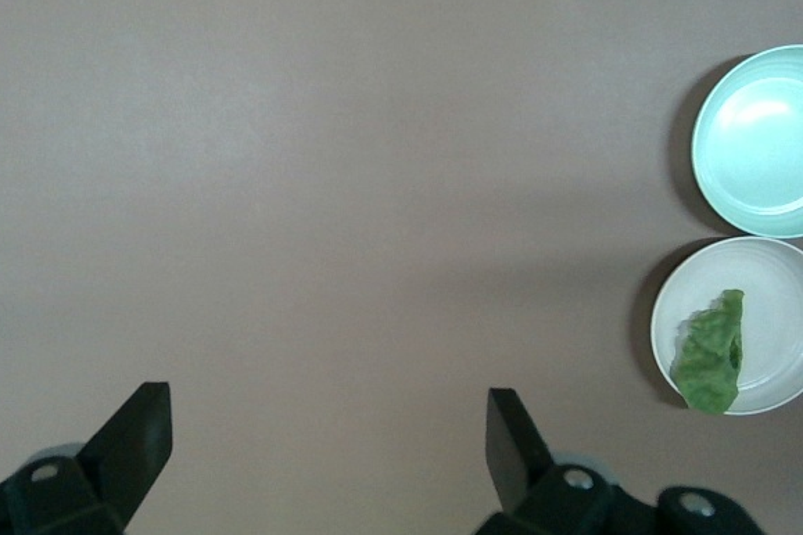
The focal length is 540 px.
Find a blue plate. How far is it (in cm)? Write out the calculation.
Location: (749, 125)
Edge pixels: (747, 58), (747, 232)
Size in pixels = 232 - 58 = 174 px
True size ~ 17.9 cm
Depth = focal length * true size / size in pixels = 540 * 17.9 / 174 = 55.6 cm
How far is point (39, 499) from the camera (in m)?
0.099
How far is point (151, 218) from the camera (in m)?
0.592
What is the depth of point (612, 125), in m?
0.573
